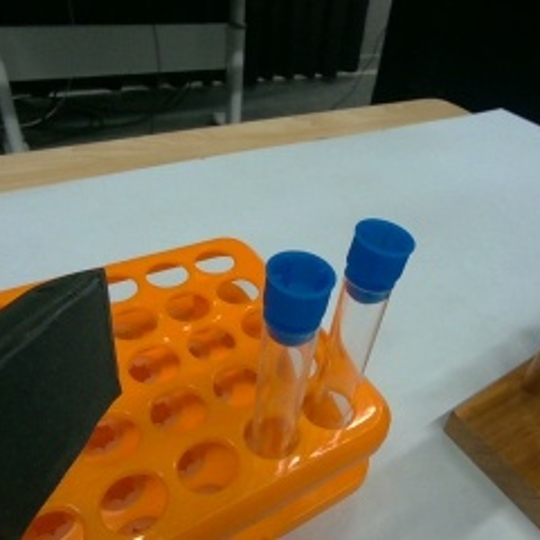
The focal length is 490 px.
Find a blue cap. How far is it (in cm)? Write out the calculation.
Position in the image: (300, 275)
Endpoints: (299, 253), (299, 343)
Size in pixels = 343 − 253 = 90 px
Real size ≈ 2.1 cm
Depth = focal length × real size ÷ size in pixels = 490 × 2.1 ÷ 90 = 11.4 cm
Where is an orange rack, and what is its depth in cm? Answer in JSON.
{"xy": [167, 478], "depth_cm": 14.1}
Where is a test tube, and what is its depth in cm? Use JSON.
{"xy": [383, 244], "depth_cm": 12.7}
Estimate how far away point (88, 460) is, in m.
0.14
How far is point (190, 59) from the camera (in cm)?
168.8
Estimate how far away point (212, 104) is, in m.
2.14
